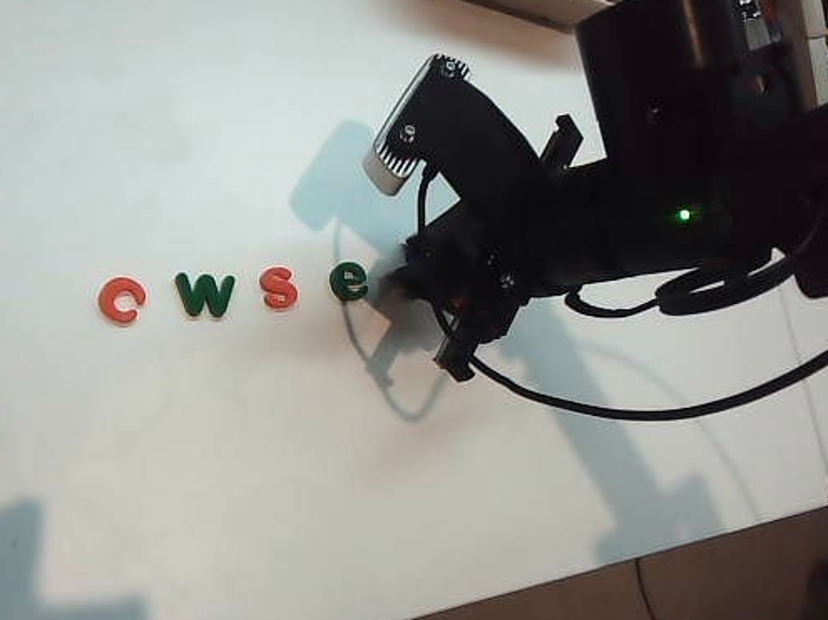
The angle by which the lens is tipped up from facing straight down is 32°.
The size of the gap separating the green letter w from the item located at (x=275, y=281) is 15 mm.
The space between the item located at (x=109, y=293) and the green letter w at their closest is 17 mm.
